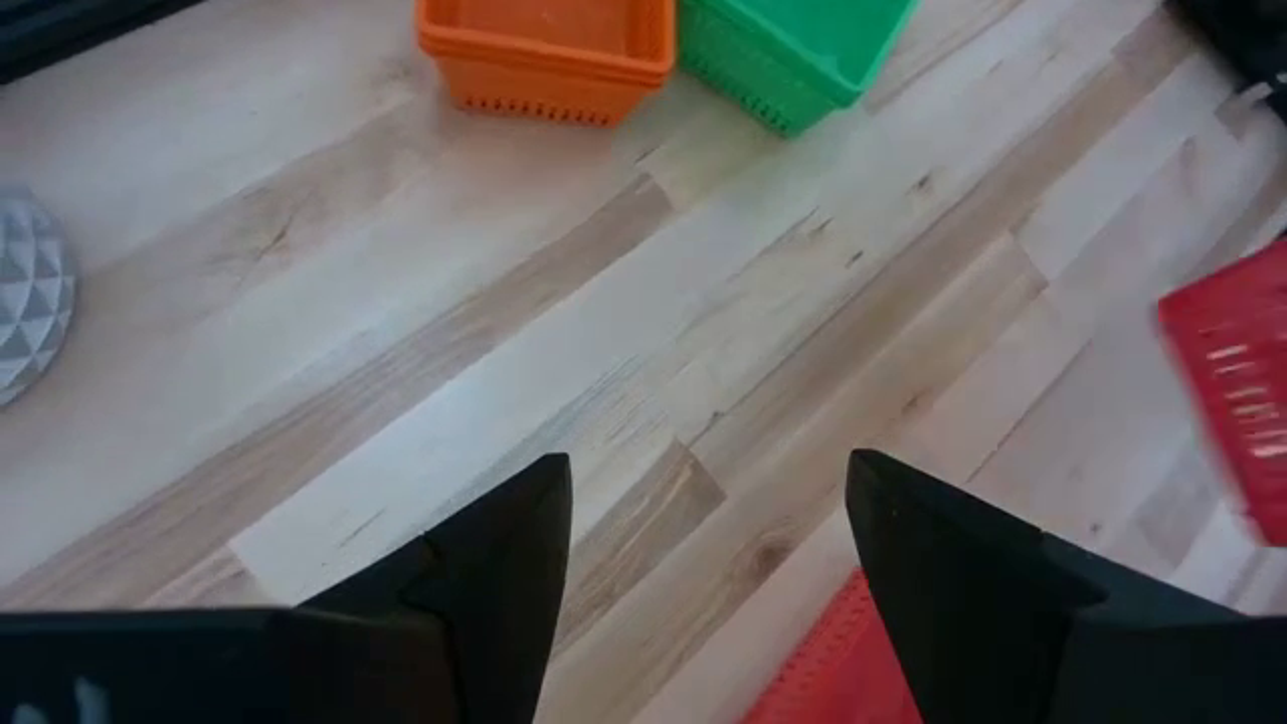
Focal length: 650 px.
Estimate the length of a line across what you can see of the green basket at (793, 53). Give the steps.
Actual size ≈ 10.7 cm
Edge pixels: (686, 68), (877, 68)
Size in pixels = 877 - 686 = 191 px
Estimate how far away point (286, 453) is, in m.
0.283
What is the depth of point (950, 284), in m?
0.399
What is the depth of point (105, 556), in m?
0.259
